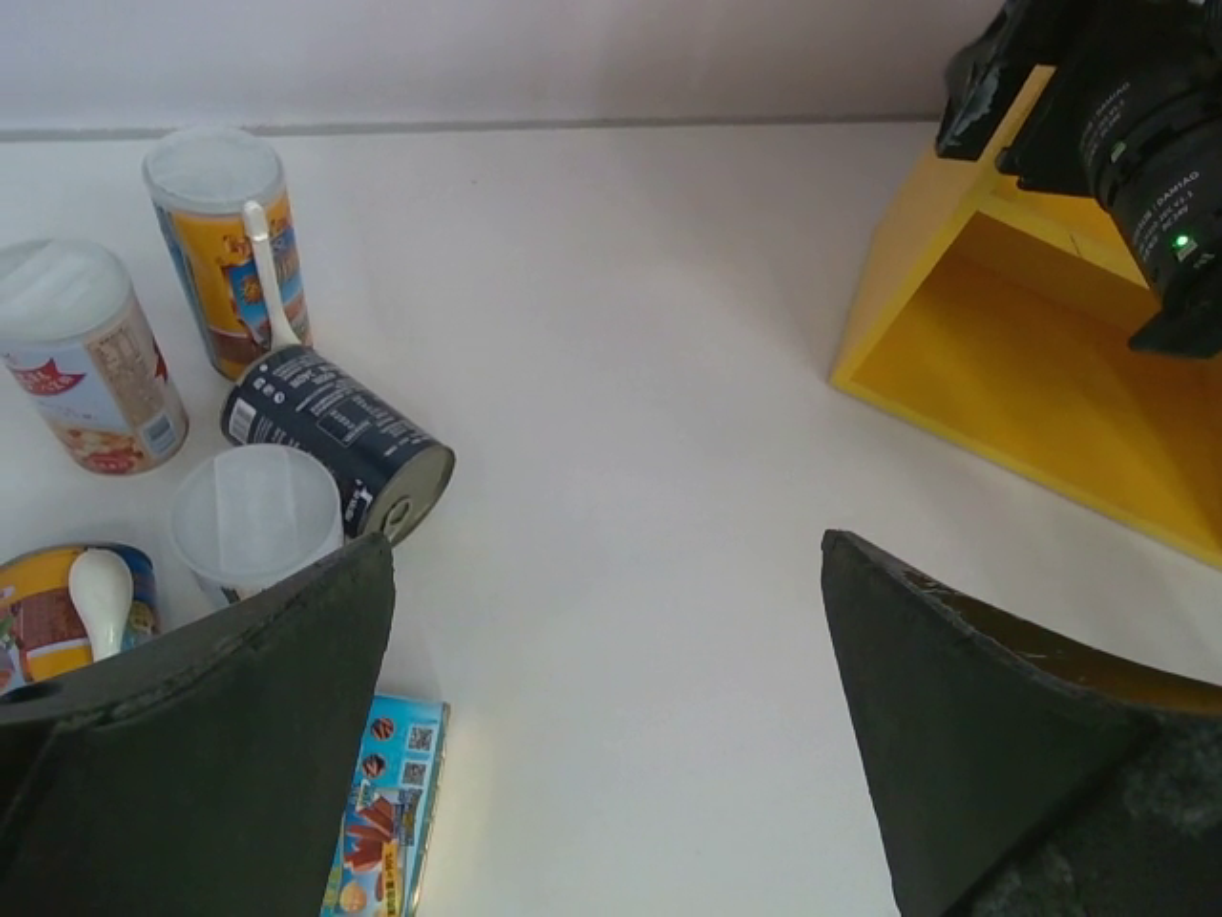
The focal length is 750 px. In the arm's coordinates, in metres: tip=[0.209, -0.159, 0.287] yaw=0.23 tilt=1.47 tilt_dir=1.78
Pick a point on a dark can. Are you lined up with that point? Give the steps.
Dark can: pixel (294, 400)
Spot straight below the gripper: (495, 796)
Offset right in the picture: about -0.126 m
Offset up in the picture: about 0.180 m
Picture right, in the arm's axes = (cos(yaw), sin(yaw)) = (cos(0.23), sin(0.23)) = (0.974, 0.228)
Picture up, in the arm's axes = (-sin(yaw), cos(yaw)) = (-0.228, 0.974)
Move = offset right * picture right + offset up * picture up = -0.126 * (0.974, 0.228) + 0.180 * (-0.228, 0.974) = (-0.164, 0.147) m
Target = tip + move = (0.209, -0.159) + (-0.164, 0.147) = (0.045, -0.012) m
Distance to move = sqrt((-0.164)^2 + 0.147^2) = 0.220 m
Lined up (within 0.02 m)? 0.220 >= 0.02, so no
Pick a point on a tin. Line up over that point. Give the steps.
Tin: pixel (79, 344)
Spot straight below the gripper: (495, 796)
Offset right in the picture: about -0.215 m
Offset up in the picture: about 0.169 m
Picture right, in the arm's axes = (cos(yaw), sin(yaw)) = (cos(0.23), sin(0.23)) = (0.974, 0.228)
Picture up, in the arm's axes = (-sin(yaw), cos(yaw)) = (-0.228, 0.974)
Move = offset right * picture right + offset up * picture up = -0.215 * (0.974, 0.228) + 0.169 * (-0.228, 0.974) = (-0.248, 0.116) m
Target = tip + move = (0.209, -0.159) + (-0.248, 0.116) = (-0.039, -0.043) m
Distance to move = sqrt((-0.248)^2 + 0.116^2) = 0.274 m
Lined up already (within 0.02 m)? 0.274 >= 0.02, so no
